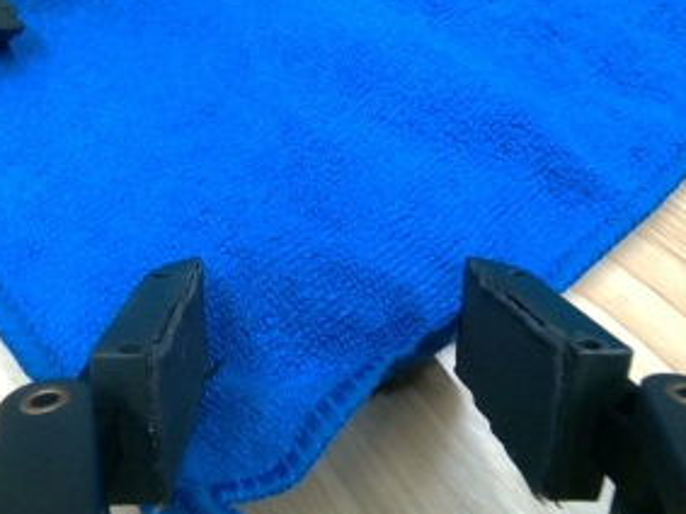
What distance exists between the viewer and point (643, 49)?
0.166 meters

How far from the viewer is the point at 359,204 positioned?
110mm

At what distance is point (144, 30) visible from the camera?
130mm

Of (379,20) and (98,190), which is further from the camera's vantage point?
(379,20)

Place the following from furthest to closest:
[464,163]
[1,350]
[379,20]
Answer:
[379,20] → [464,163] → [1,350]

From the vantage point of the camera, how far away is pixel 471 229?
11.3 cm

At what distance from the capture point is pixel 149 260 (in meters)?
0.097

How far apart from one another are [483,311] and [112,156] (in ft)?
0.262

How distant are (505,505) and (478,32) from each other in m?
0.124

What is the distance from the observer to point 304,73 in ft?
0.429

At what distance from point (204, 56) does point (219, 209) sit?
48 mm

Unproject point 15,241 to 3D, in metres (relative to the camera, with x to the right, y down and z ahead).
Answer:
(-0.062, -0.003, 0.094)

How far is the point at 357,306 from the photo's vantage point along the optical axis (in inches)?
3.85

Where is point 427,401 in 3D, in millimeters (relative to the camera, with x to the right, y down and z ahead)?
(17, 30, 111)

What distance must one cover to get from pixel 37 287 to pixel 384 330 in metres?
0.064

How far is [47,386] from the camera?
61 mm

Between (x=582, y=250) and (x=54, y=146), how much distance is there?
115 millimetres

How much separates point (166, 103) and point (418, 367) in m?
0.081

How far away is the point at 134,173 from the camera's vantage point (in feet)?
0.348

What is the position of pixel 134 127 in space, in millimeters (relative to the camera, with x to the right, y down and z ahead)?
(-46, -29, 113)

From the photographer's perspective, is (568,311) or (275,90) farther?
(275,90)

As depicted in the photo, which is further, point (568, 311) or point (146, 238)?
point (146, 238)

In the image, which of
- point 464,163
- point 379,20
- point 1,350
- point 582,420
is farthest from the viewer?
point 379,20
